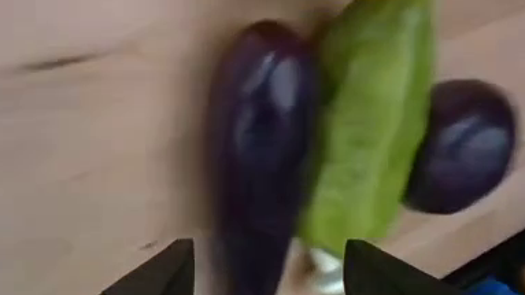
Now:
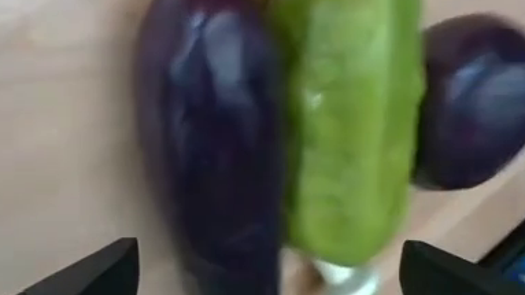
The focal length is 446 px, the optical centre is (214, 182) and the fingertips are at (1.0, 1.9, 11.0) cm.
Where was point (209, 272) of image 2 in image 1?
[235, 245]
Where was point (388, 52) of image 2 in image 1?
[401, 104]
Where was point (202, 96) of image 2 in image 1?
[262, 116]
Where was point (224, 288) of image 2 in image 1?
[243, 259]
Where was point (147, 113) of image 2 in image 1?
[216, 122]
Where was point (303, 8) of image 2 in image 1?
[344, 61]
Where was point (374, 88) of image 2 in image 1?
[386, 128]
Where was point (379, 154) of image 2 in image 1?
[379, 177]
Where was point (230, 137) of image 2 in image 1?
[275, 150]
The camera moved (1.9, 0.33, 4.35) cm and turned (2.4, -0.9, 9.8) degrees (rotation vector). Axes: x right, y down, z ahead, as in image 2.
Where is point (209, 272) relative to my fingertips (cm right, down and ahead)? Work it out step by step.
Same point in image 1: (235, 245)
Lens distortion: small
Without the rotation = (235, 245) rotated by (-2.4, 0.9, -9.8) degrees = (254, 259)
Disparity in x = 254 − 209 = 45 px
Pixels from centre = 254 − 214 = 40 px
Depth = (focal length × move right − pixels from centre × move ahead) ÷ disparity = (446 × 1.9 − 40 × 4.35) ÷ 45 = (847.4 − 174) ÷ 45 = 673.4 ÷ 45 = 15.0 cm
Right of the camera = (x − centre x) × depth ÷ focal length = (209 − 214) × 15.0 ÷ 446 = -0.2 cm
Down from the camera = (y − centre y) × depth ÷ focal length = (272 − 182) × 15.0 ÷ 446 = 3.0 cm
Offset = (right, down, depth) − fingertips = (-0.2, 3.0, 15.0) − (1.0, 1.9, 11.0) = (-1.2, 1.1, 4.0) cm
If I closed now, would that point be between the fingertips? no
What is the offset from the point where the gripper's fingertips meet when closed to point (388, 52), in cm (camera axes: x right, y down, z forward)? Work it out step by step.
Same point in image 1: (401, 104)
Lens distortion: small
Without the rotation = (401, 104) rotated by (-2.4, 0.9, -9.8) degrees = (393, 91)
Disparity in y = 91 − 52 = 39 px
Pixels from centre = 91 − 182 = -91 px
Depth = (focal length × move down − pixels from centre × move ahead) ÷ disparity = (446 × 0.33 − (-91) × 4.35) ÷ 39 = (147.18 − (-395.85)) ÷ 39 = 543.03 ÷ 39 = 13.9 cm
Right of the camera = (x − centre x) × depth ÷ focal length = (388 − 214) × 13.9 ÷ 446 = 5.4 cm
Down from the camera = (y − centre y) × depth ÷ focal length = (52 − 182) × 13.9 ÷ 446 = -4.1 cm
Offset = (right, down, depth) − fingertips = (5.4, -4.1, 13.9) − (1.0, 1.9, 11.0) = (4.4, -6.0, 2.9) cm
If I closed now, would that point be between the fingertips? no
